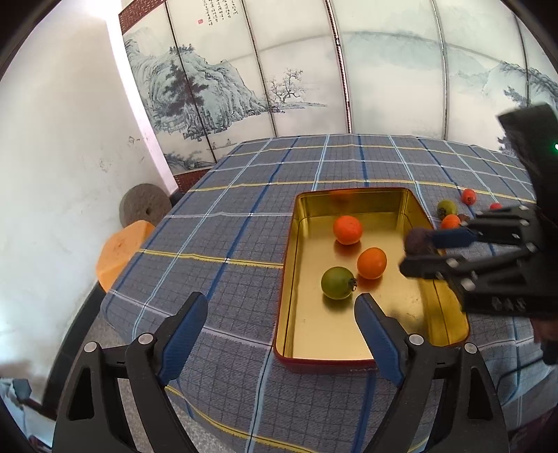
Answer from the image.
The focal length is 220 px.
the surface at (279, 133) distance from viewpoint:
1.186 m
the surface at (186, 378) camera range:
0.185 m
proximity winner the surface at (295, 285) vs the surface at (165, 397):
The surface at (165, 397)
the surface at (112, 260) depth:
0.659 m
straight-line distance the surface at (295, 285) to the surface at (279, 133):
1.151 m
